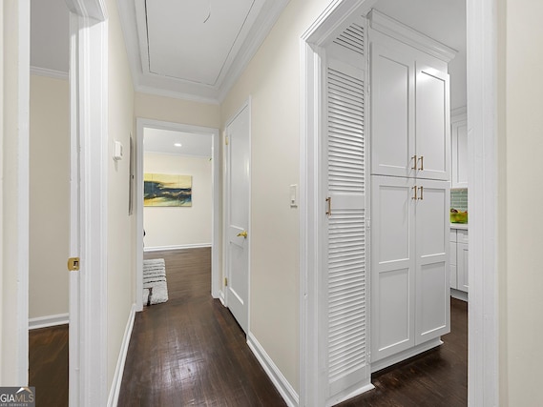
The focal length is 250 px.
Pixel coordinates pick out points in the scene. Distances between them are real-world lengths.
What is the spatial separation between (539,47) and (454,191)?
392 cm

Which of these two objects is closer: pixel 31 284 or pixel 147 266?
pixel 31 284

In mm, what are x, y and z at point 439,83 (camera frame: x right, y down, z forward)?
(1462, -1044, 2147)

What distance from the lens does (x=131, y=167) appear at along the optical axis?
270 centimetres

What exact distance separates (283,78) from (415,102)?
3.69 ft

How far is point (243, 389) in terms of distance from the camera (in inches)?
66.8

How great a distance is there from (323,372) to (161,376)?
118 centimetres

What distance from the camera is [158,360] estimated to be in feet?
6.63

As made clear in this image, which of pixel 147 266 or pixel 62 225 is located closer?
pixel 62 225

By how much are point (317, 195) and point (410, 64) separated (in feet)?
4.78

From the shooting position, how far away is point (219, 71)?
2729mm

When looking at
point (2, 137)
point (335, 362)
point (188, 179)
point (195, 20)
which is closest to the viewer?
point (2, 137)

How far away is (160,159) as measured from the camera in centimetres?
678

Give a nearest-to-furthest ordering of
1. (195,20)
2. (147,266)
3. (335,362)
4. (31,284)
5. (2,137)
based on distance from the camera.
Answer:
(2,137), (335,362), (195,20), (31,284), (147,266)

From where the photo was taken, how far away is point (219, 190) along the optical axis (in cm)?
336

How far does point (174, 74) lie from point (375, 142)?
2.29 metres

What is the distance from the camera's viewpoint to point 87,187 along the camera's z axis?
3.86 feet

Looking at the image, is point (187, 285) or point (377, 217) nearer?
point (377, 217)

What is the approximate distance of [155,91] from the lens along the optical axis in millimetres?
3037

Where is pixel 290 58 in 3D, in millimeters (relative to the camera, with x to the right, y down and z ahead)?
(122, -904, 1573)

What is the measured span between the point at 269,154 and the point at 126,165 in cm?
125

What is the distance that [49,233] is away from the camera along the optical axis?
2.76 meters

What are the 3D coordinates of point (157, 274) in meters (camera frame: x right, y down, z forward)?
(-1.90, 1.19, 4.33)
